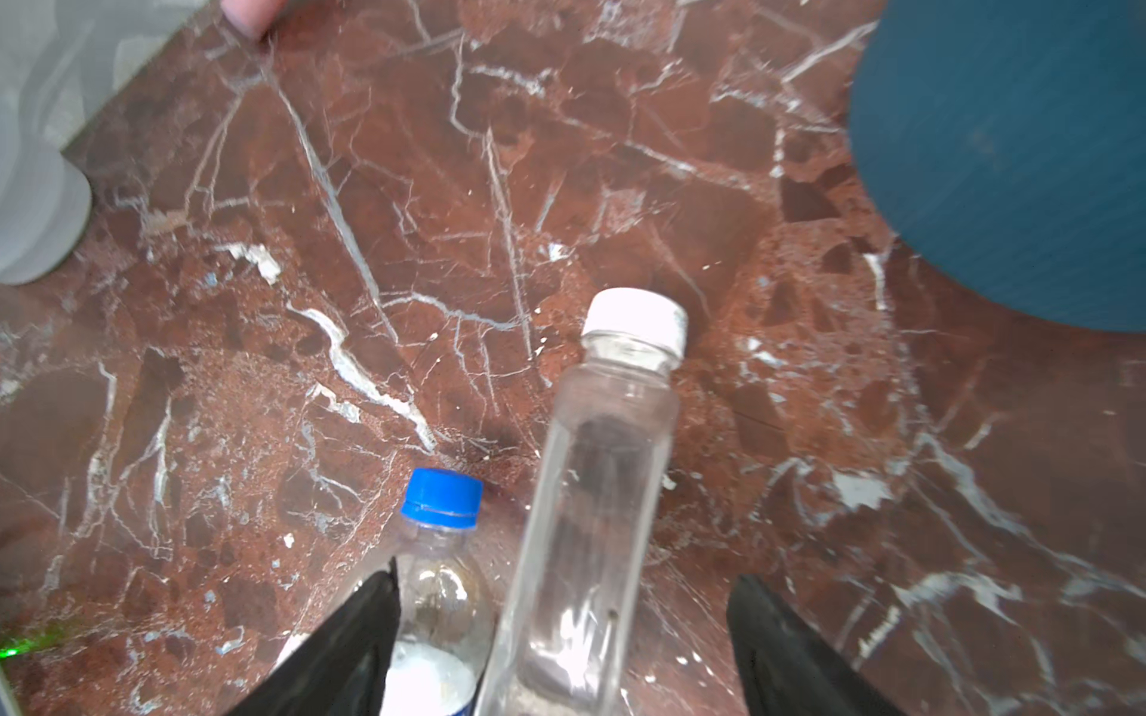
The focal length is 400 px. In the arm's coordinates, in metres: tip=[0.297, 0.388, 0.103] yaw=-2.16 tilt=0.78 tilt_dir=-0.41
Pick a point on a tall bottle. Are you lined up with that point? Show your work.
Tall bottle: at (570, 600)
Where the gripper would land, going straight down: (569, 570)
Gap right in the image ≈ 0.000 m
Gap up in the image ≈ -0.007 m
Image right, in the arm's axes = (cos(yaw), sin(yaw)) = (cos(-2.16), sin(-2.16)) = (-0.556, -0.831)
Image up, in the arm's axes = (-sin(yaw), cos(yaw)) = (0.831, -0.556)
Move = gap right × image right + gap up × image up = 0.000 × (-0.556, -0.831) + (-0.007) × (0.831, -0.556) = (-0.006, 0.004) m
Goal = tip + move = (0.297, 0.388) + (-0.006, 0.004) = (0.291, 0.392) m
Length of the move = √((-0.006)² + 0.004²) = 0.007 m
Lined up (within 0.02 m)? 0.007 < 0.02, so yes
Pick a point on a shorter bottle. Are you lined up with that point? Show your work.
Shorter bottle: at (419, 675)
Where the gripper would land, going straight down: (569, 570)
Gap right in the image ≈ -0.055 m
Gap up in the image ≈ -0.036 m
Image right, in the arm's axes = (cos(yaw), sin(yaw)) = (cos(-2.16), sin(-2.16)) = (-0.556, -0.831)
Image up, in the arm's axes = (-sin(yaw), cos(yaw)) = (0.831, -0.556)
Move = gap right × image right + gap up × image up = -0.055 × (-0.556, -0.831) + (-0.036) × (0.831, -0.556) = (0.001, 0.066) m
Goal = tip + move = (0.297, 0.388) + (0.001, 0.066) = (0.298, 0.454) m
Length of the move = √(0.001² + 0.066²) = 0.066 m
Lined up (within 0.02 m)? 0.066 ≥ 0.02, so no
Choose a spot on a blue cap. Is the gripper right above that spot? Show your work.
Blue cap: at (443, 496)
Where the gripper would land, going straight down: (569, 570)
Gap right in the image ≈ -0.052 m
Gap up in the image ≈ 0.020 m
Image right, in the arm's axes = (cos(yaw), sin(yaw)) = (cos(-2.16), sin(-2.16)) = (-0.556, -0.831)
Image up, in the arm's axes = (-sin(yaw), cos(yaw)) = (0.831, -0.556)
Move = gap right × image right + gap up × image up = -0.052 × (-0.556, -0.831) + 0.020 × (0.831, -0.556) = (0.046, 0.032) m
Goal = tip + move = (0.297, 0.388) + (0.046, 0.032) = (0.343, 0.420) m
Length of the move = √(0.046² + 0.032²) = 0.056 m
Lined up (within 0.02 m)? 0.056 ≥ 0.02, so no
